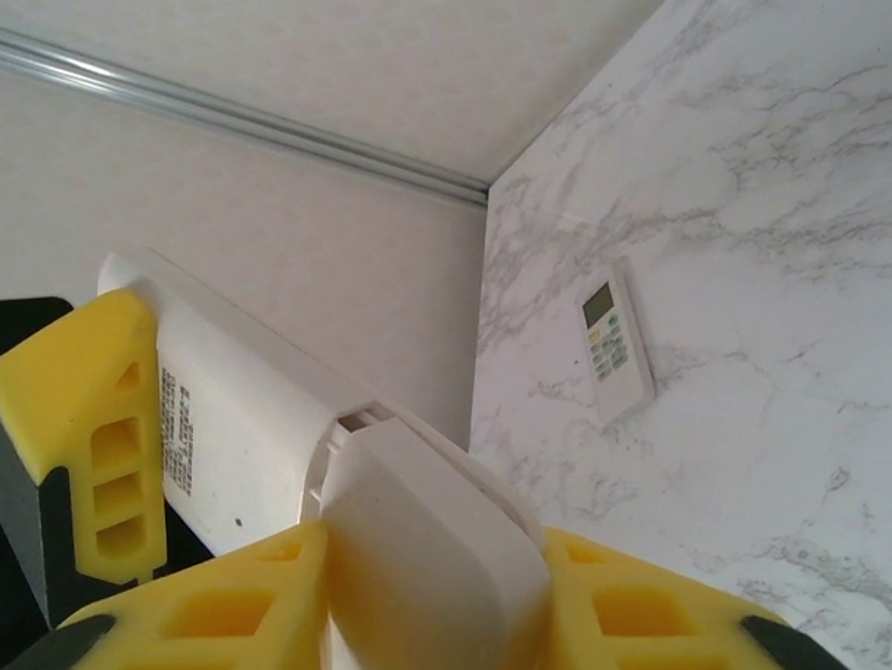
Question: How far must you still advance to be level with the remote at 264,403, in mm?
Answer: About 15 mm.

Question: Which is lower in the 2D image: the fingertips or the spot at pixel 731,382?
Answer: In the 2D image, the fingertips appear lower than the spot at pixel 731,382.

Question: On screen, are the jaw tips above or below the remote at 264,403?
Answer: The jaw tips appear below the remote at 264,403 in the photo.

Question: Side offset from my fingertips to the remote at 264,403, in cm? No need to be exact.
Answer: Estimate: 3 cm left.

